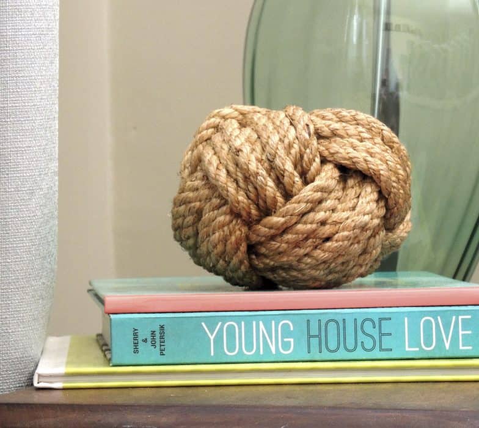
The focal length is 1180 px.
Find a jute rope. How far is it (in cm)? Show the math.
Position in the image: (292, 197)
Edge pixels: (173, 200), (410, 191)
Span in pixels = sqrt((410 - 173)**2 + (200 - 191)**2) = 237 px
Physical span ~ 14.0 cm
Distance = focal length * physical span / span in pixels = 1180 * 14.0 / 237 = 69.7 cm
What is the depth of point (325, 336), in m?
0.679
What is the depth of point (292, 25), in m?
0.892
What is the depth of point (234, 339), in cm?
67.4
